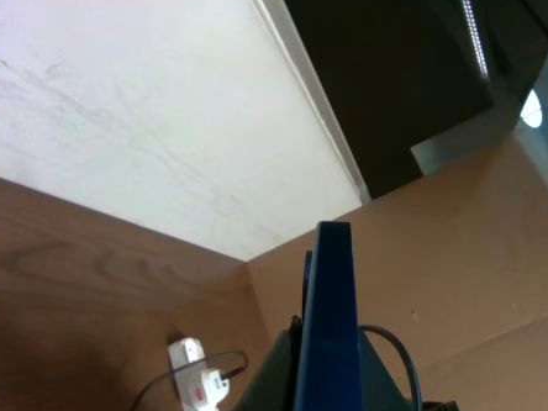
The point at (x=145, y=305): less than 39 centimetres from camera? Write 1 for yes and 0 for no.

0

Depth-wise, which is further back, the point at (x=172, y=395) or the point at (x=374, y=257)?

point at (x=374, y=257)

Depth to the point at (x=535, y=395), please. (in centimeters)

74.1

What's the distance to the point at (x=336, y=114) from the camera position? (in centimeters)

72.8

